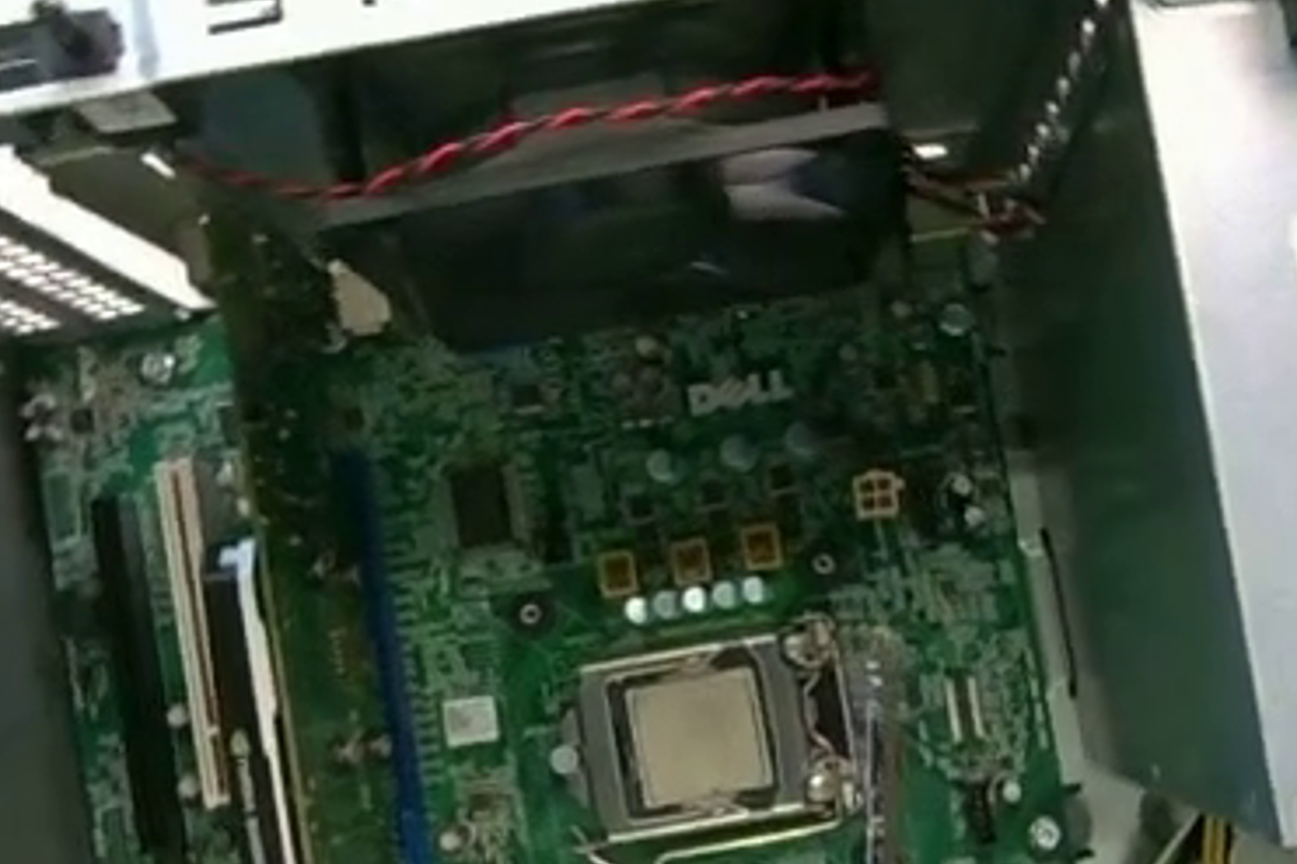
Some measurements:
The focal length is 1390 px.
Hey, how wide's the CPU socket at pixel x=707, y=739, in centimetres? About 5cm
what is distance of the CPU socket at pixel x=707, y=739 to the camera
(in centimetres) About 34cm
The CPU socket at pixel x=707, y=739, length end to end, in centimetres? About 7cm
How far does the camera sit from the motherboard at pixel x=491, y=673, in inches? About 14in
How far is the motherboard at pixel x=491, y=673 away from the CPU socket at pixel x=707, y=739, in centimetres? About 6cm
